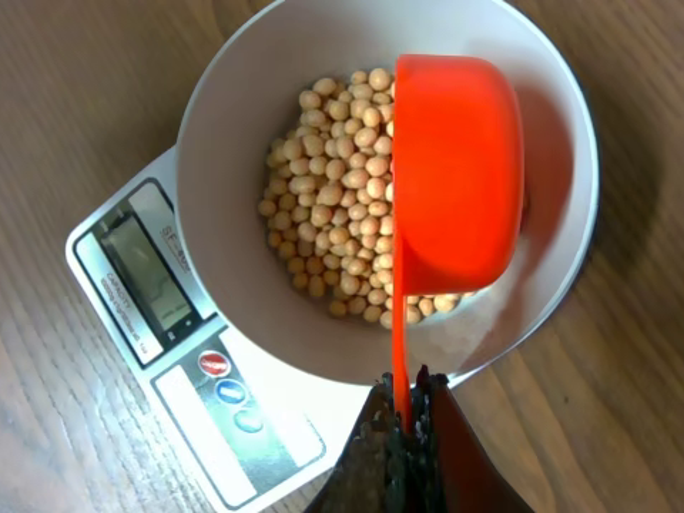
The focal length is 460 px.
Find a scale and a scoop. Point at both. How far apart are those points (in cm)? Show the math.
Scale: pixel (255, 418), depth ≈ 19.6 cm
Scoop: pixel (459, 141), depth ≈ 10.0 cm
Difference across the image ≈ 11.9 cm
Depth difference = 19.6 - 10.0 = 9.6 cm
Distance = √(difference across the image² + depth difference²) = √(11.9² + 9.6²) = 15.3 cm
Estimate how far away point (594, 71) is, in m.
0.20
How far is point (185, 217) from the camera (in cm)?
13.3
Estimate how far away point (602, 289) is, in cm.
20.1
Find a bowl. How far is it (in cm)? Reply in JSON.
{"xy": [307, 40], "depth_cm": 14.6}
